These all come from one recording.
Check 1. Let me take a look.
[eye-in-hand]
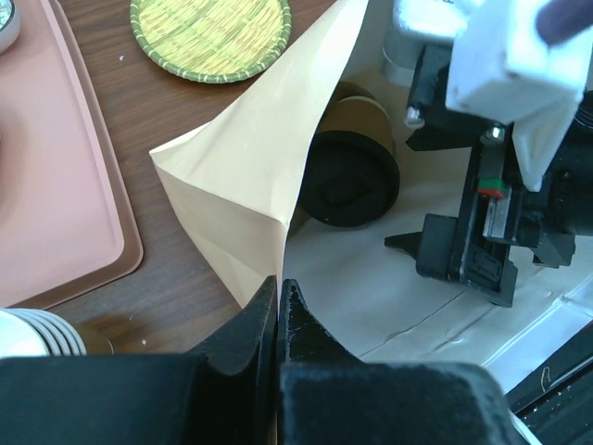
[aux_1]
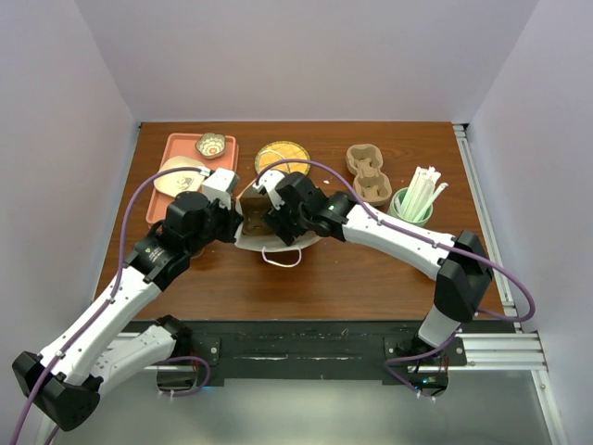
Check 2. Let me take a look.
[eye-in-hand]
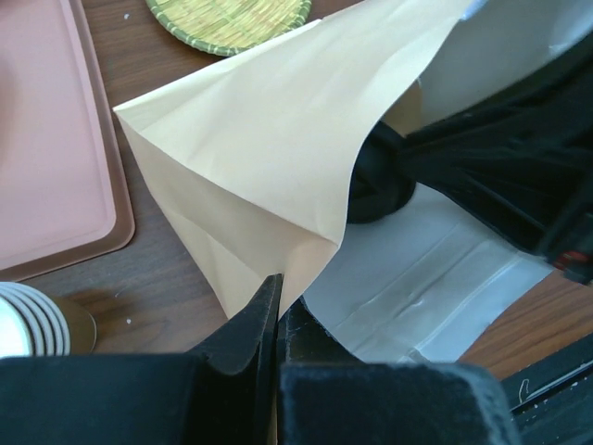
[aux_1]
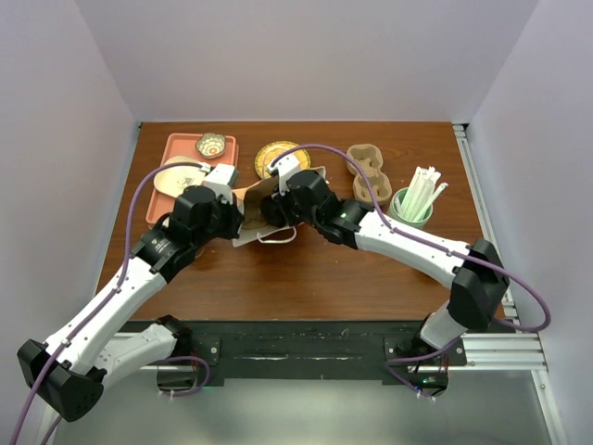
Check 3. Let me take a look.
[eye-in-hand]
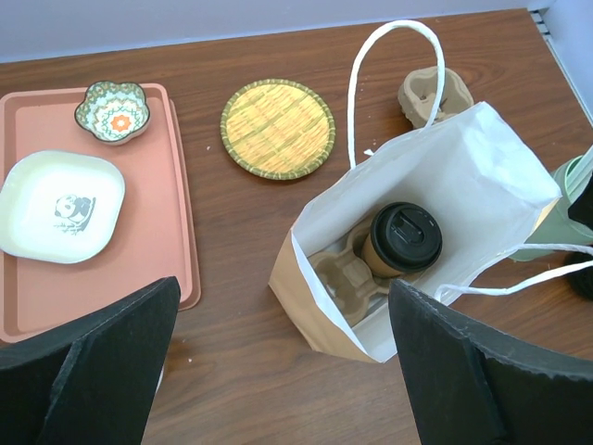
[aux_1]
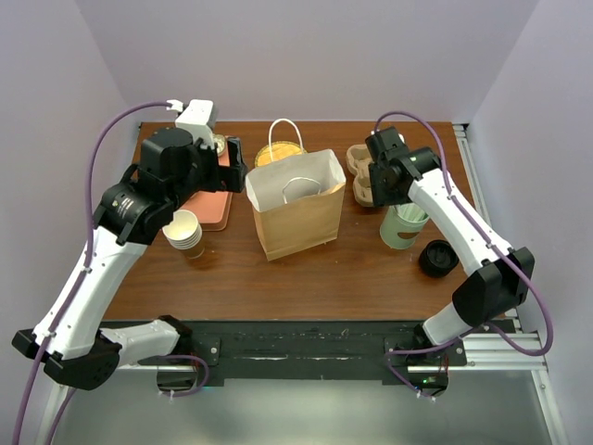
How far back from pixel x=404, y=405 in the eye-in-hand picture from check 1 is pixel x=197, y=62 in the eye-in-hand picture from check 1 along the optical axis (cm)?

approx. 36.8 cm

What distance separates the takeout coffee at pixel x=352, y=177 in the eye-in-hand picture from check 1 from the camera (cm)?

approx. 28.3 cm

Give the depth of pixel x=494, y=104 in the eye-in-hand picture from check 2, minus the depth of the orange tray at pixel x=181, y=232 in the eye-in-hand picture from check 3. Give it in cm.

-35.5 cm

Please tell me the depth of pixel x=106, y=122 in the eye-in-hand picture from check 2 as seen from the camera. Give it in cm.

approx. 33.5 cm

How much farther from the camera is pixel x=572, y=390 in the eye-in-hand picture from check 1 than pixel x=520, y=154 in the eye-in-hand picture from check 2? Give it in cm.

25.4 cm

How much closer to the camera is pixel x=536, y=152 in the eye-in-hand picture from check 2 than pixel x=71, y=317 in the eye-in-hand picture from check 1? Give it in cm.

20.8 cm

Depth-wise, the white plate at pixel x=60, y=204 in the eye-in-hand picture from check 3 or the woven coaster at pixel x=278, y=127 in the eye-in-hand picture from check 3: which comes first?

the white plate

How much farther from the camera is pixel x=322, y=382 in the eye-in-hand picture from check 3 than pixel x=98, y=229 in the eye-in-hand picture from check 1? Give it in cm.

14.4 cm

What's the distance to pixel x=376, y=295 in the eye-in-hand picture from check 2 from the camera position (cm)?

approx. 36.9 cm

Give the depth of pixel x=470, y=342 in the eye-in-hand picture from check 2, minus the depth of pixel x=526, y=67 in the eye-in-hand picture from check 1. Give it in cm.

29.9 cm

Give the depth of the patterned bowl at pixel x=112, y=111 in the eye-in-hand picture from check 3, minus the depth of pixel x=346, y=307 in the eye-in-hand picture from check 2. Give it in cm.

16.6 cm

